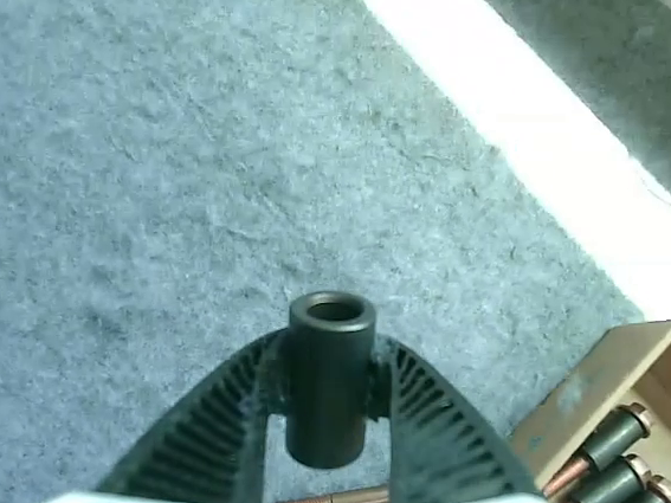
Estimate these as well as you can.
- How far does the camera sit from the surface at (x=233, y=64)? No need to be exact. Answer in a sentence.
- I'd estimate 31cm.
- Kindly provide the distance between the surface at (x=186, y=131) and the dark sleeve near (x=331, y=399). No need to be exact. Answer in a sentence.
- I get 22cm.
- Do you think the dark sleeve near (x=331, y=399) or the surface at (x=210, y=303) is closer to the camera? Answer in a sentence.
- The dark sleeve near (x=331, y=399) is nearer the lens.
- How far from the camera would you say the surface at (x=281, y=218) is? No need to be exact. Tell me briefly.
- About 30cm from the camera.
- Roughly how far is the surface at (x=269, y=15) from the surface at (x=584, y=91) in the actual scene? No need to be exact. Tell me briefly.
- About 21cm apart.
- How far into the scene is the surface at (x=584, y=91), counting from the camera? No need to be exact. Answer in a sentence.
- The depth is 34cm.
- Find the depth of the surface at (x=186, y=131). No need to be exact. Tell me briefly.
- Roughly 30cm from the viewpoint.
